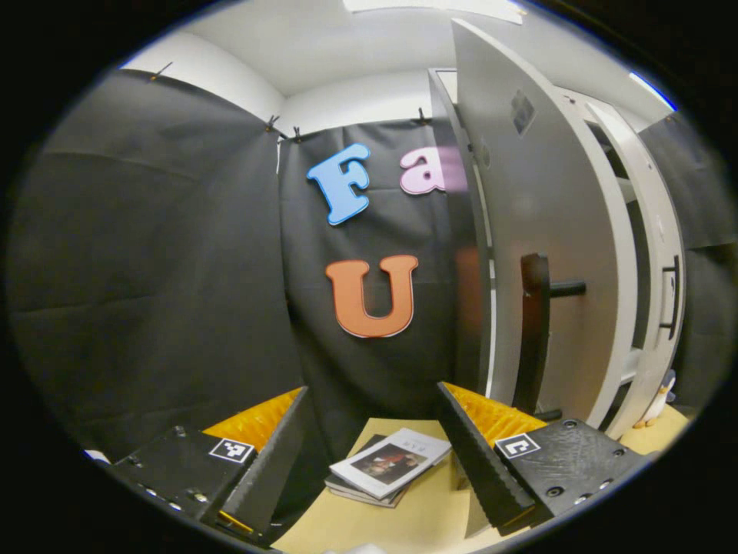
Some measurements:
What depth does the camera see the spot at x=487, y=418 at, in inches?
That's 3.5 in.
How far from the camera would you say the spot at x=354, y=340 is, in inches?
I'd estimate 32.5 in.
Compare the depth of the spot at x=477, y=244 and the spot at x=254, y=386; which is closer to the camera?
It looks like the spot at x=477, y=244 is nearer.
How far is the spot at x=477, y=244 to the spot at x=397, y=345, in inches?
Roughly 22.9 in in a straight line.
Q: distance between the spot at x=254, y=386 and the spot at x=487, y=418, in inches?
Roughly 29.6 in in a straight line.
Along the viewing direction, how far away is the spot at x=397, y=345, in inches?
Roughly 31.2 in from the viewpoint.
